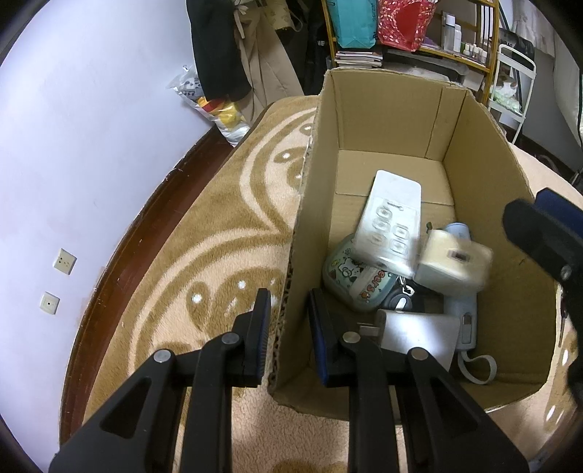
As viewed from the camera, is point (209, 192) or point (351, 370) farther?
point (209, 192)

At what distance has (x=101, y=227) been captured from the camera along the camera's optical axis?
0.72 metres

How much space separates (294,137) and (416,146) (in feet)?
0.60

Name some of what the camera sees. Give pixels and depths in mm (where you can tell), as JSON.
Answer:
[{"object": "tan patterned carpet", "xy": [218, 218], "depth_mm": 275}, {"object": "cardboard box", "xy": [484, 174]}]

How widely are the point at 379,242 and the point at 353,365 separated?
0.10 metres

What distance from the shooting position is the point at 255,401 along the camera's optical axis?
0.15m

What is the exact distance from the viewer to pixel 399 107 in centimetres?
18.0

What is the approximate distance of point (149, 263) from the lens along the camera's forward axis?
2.842 ft

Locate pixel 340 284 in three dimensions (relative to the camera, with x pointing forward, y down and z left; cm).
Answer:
(16.3, 3.5, -3.9)

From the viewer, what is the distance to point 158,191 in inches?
36.69

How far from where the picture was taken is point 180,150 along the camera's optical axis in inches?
37.62

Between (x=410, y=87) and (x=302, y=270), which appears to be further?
(x=410, y=87)

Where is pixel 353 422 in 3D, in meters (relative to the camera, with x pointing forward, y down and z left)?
(0.046, 0.054, -0.019)

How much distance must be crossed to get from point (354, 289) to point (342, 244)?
38mm

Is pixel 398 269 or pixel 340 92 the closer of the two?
pixel 398 269

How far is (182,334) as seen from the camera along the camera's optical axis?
205 mm

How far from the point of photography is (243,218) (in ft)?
0.87

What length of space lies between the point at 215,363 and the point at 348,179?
21.9 cm
